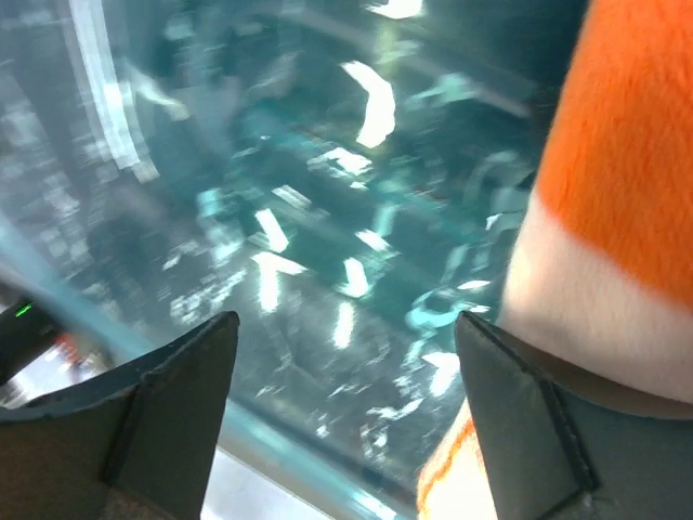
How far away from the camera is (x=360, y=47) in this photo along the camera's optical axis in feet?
0.49

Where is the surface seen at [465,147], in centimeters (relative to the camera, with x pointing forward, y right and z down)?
(15.3, 4.1, -4.2)

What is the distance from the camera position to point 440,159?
0.16m

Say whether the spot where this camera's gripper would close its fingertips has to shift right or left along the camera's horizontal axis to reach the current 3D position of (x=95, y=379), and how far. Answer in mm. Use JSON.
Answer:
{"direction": "left", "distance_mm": 50}

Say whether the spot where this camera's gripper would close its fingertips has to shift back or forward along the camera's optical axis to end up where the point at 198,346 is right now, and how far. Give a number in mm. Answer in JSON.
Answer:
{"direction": "back", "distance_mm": 39}

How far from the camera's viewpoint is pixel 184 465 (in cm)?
10.1

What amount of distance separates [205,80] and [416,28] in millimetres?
101

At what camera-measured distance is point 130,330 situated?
407 millimetres

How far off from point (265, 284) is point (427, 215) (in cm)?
12.1

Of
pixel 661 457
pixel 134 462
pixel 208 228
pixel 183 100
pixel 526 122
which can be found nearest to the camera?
pixel 661 457

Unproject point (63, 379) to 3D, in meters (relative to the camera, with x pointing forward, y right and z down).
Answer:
(0.631, -0.432, 0.173)

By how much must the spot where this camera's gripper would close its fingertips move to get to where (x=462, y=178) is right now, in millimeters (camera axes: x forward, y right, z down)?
(11, 44, -52)

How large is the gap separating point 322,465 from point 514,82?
0.35 m

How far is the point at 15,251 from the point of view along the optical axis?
1.394 feet

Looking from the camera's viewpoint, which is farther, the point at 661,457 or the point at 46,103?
the point at 46,103

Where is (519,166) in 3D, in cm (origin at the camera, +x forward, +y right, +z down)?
(14.7, 5.9, -3.4)

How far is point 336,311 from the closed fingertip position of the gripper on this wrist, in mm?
93

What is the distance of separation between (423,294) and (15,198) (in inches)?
14.00

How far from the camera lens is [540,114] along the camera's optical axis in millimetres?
135

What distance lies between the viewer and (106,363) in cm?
49.2

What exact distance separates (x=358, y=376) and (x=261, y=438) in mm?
192

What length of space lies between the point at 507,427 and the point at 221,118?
0.17 m

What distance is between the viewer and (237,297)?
28.2cm

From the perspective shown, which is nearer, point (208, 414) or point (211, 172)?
point (208, 414)

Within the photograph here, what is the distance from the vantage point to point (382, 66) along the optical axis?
5.86 inches

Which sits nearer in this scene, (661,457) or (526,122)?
(661,457)

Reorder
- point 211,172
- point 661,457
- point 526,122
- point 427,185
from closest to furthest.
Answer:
point 661,457 → point 526,122 → point 427,185 → point 211,172
